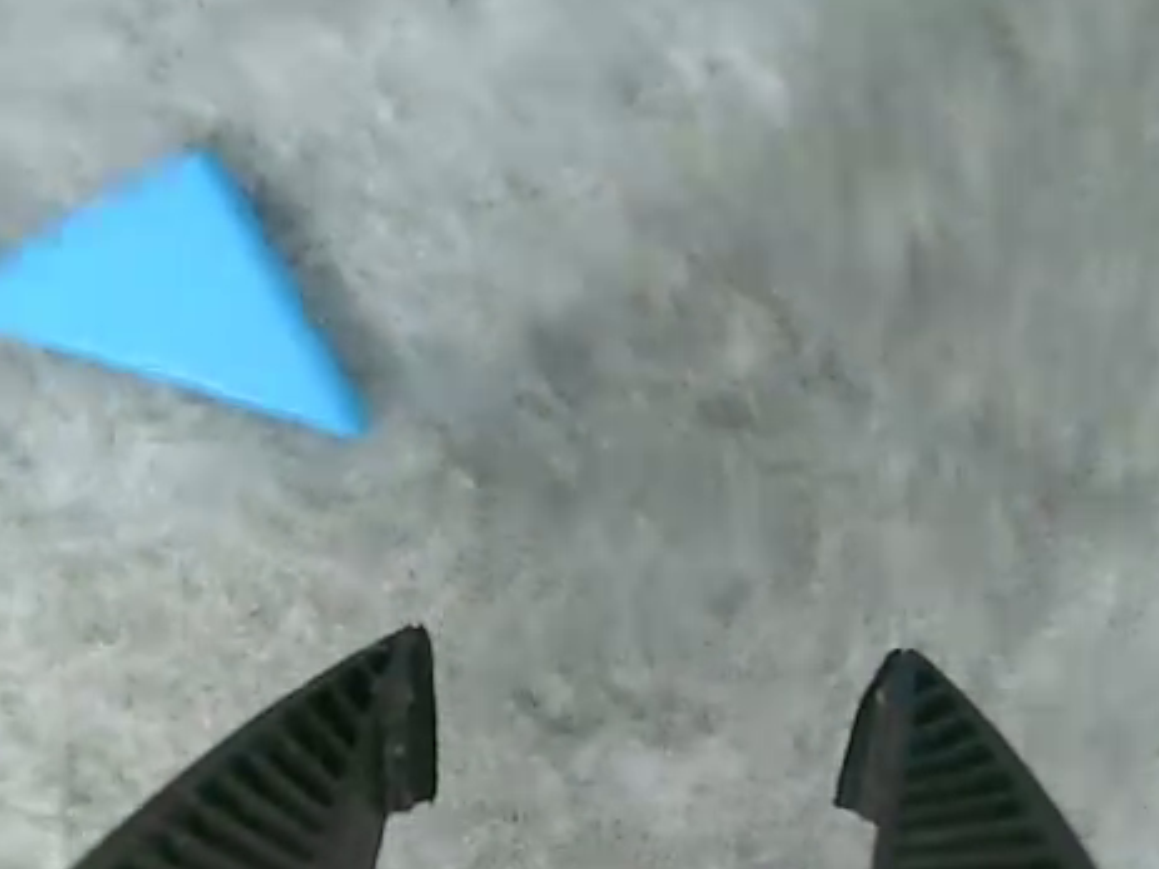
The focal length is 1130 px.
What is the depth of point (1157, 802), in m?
0.152
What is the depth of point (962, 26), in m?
0.127
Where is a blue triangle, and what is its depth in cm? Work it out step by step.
Position in the image: (168, 301)
Edges: (146, 376), (211, 155)
Span in pixels = sqrt((211 - 146)**2 + (376 - 155)**2) = 230 px
Real span ~ 2.5 cm
Depth = focal length * real span / span in pixels = 1130 * 2.5 / 230 = 12.3 cm
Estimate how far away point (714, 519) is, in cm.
14.1
